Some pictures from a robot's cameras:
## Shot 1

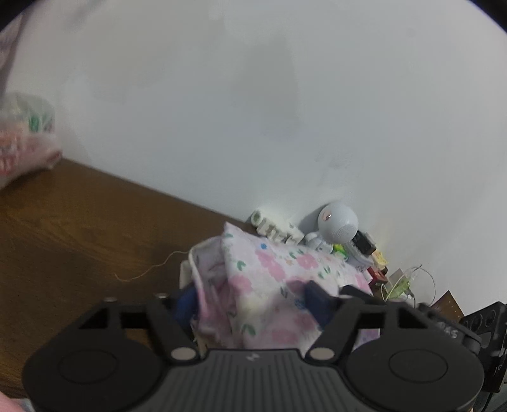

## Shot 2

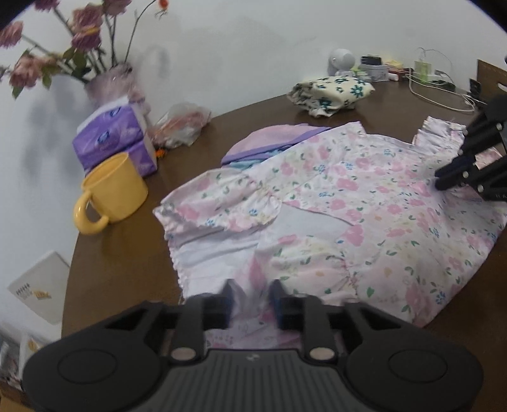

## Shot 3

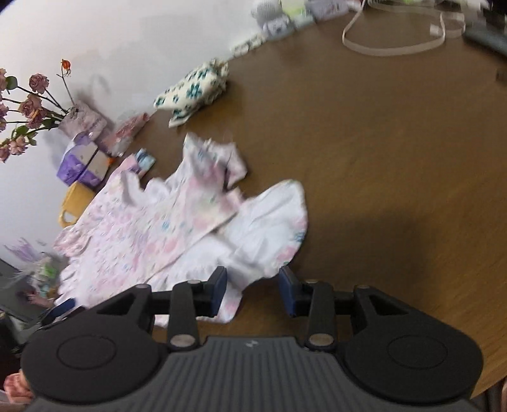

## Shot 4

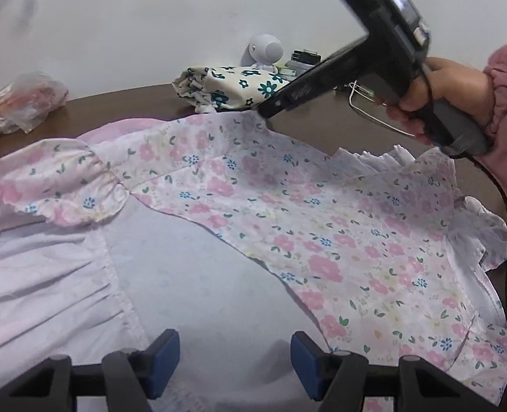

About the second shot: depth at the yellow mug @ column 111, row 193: 30 centimetres
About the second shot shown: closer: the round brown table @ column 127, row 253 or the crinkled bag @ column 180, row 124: The round brown table
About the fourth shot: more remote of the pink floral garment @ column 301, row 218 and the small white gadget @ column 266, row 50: The small white gadget
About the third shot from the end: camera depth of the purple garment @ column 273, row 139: 32 centimetres
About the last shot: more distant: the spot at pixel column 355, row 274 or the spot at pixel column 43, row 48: The spot at pixel column 43, row 48
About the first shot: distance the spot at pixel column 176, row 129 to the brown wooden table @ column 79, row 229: 18 centimetres
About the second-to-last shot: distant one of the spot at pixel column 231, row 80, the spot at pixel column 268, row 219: The spot at pixel column 231, row 80
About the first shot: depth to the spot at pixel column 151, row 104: 25 centimetres
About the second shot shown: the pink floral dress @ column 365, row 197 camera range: 24 centimetres
